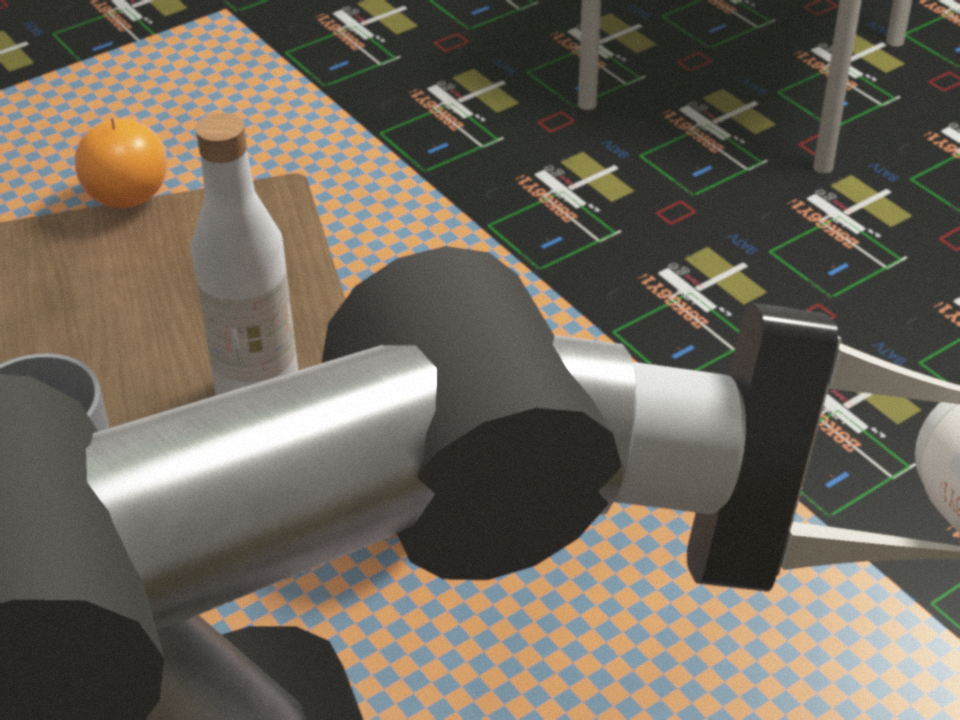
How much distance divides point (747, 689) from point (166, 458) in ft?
1.570

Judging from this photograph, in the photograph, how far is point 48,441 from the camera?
606mm

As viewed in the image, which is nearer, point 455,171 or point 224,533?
point 224,533

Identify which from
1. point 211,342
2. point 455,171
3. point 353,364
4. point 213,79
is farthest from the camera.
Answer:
point 455,171

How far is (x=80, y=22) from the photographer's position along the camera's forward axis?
2.735 metres

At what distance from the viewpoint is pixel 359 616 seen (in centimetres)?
102.5

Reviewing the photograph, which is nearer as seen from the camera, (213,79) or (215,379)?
(215,379)

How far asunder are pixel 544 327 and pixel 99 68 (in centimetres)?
84.5

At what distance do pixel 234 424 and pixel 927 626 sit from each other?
1.765 feet

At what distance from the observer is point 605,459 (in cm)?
73.6

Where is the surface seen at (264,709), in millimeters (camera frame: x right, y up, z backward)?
(-92, -149, -700)

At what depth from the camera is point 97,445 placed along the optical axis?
2.059 feet

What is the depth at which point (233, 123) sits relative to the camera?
1.016 meters

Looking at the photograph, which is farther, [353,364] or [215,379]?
[215,379]

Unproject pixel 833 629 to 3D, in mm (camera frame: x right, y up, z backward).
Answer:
(219, -167, -1014)

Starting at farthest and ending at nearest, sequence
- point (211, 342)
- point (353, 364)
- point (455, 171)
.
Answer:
point (455, 171) → point (211, 342) → point (353, 364)

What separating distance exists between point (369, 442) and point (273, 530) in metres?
0.059

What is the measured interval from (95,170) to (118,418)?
23.6 centimetres

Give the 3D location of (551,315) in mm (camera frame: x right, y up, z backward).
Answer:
(54, 33, -1230)

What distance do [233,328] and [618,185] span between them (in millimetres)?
1373

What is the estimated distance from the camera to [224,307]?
1078mm

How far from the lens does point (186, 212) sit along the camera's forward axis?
4.352 feet

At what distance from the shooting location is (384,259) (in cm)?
128.1
